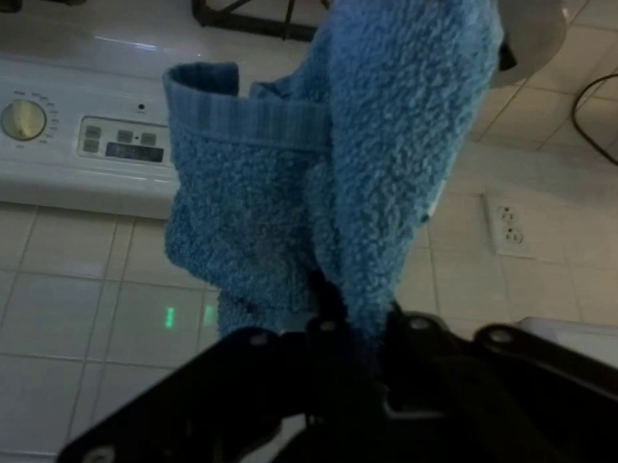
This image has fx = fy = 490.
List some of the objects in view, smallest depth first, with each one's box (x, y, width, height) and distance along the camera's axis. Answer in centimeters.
- white round object: [1, 100, 45, 41]; 63.3 cm
- black stove grate: [192, 0, 139, 42]; 69.6 cm
- white electrical outlet: [484, 196, 48, 62]; 82.5 cm

